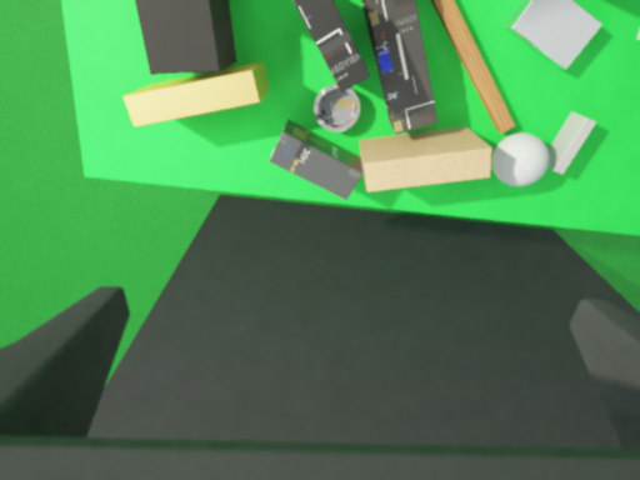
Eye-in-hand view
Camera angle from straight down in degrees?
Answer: 27 deg.
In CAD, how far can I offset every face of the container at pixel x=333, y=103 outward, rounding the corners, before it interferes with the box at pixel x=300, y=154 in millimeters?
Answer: 14 mm.
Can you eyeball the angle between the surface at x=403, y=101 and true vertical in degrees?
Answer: 90 deg.
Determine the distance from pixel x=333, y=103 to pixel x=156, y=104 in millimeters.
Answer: 182 mm.
